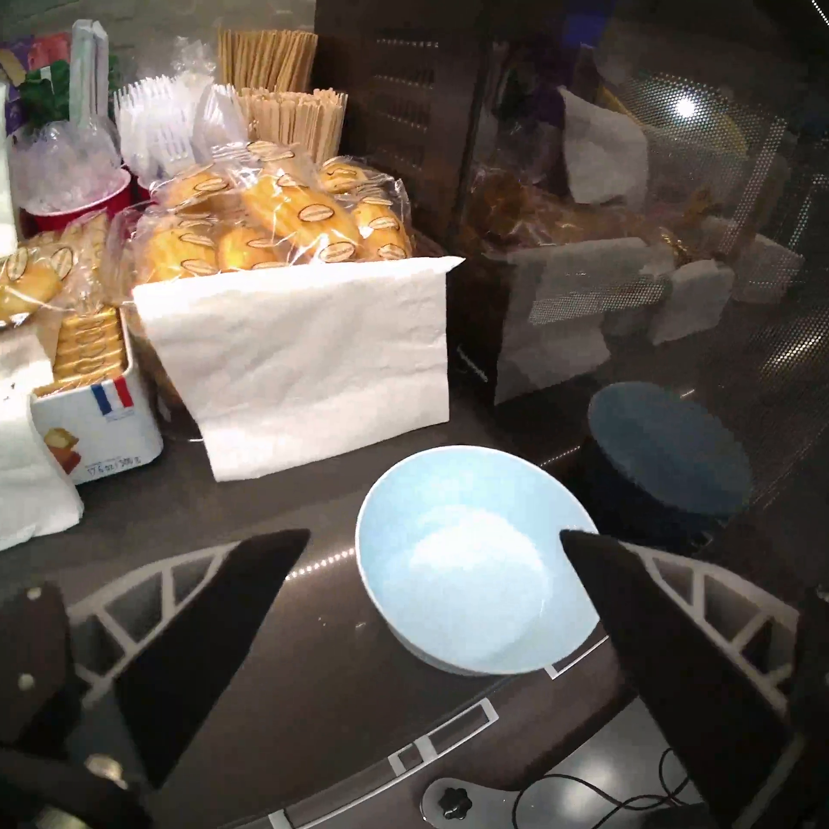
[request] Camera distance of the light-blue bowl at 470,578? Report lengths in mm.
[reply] ~228 millimeters.
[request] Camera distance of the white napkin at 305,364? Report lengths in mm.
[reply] ~241 millimeters.
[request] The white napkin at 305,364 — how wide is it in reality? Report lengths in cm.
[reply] ~16 centimeters.
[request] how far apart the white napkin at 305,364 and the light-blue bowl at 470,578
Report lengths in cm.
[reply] ~15 centimeters.
